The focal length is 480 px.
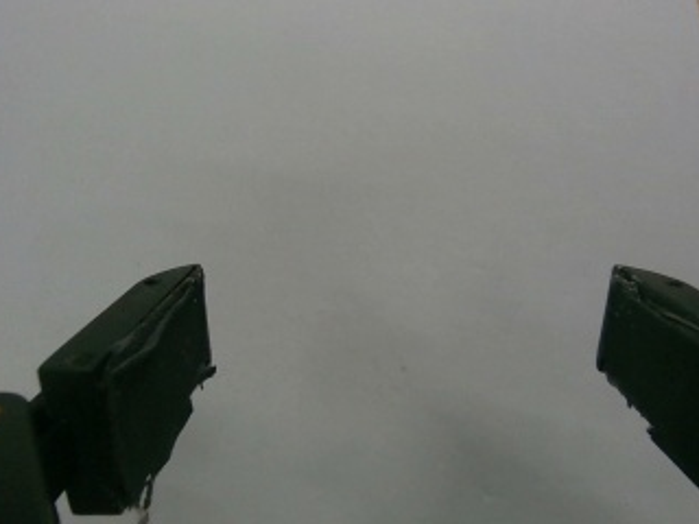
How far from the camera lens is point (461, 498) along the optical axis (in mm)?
120

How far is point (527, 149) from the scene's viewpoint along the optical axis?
18.8 centimetres

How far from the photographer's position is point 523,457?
0.411ft

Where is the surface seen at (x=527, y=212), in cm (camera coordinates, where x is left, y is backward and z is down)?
(-6.5, -17.0, -1.8)

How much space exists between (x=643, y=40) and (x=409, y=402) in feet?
0.73

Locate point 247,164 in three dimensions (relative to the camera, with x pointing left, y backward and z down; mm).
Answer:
(38, -179, -37)

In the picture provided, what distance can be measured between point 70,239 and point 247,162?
2.57 inches

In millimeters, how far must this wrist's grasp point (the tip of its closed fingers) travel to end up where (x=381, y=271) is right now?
43

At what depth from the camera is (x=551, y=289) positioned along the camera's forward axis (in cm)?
15.4

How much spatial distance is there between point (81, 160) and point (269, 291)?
0.09 m

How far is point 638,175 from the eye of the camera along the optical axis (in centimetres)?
18.2

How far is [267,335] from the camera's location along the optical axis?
0.466ft

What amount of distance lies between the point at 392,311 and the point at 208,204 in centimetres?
7.5

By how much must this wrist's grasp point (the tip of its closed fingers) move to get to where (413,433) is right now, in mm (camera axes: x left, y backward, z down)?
(-6, -16, 40)

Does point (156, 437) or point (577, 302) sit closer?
point (156, 437)

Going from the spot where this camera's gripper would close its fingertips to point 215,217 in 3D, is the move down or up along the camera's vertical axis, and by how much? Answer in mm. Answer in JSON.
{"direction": "up", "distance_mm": 22}

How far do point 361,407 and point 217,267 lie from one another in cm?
6.4

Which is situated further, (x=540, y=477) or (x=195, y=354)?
(x=540, y=477)

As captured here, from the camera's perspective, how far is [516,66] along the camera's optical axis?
21.7 centimetres

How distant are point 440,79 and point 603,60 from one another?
0.275ft

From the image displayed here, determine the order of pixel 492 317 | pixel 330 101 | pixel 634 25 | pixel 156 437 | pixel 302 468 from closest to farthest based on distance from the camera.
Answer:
pixel 156 437
pixel 302 468
pixel 492 317
pixel 330 101
pixel 634 25

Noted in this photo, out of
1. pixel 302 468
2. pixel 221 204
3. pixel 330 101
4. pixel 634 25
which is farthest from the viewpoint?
pixel 634 25

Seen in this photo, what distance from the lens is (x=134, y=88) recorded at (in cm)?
20.1

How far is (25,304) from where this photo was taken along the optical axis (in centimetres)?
14.5

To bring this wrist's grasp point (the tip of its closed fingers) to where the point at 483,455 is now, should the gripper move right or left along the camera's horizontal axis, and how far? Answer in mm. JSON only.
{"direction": "right", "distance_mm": 24}

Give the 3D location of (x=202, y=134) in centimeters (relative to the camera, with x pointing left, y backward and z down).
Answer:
(5.8, -18.7, -5.0)

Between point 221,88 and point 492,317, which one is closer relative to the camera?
point 492,317
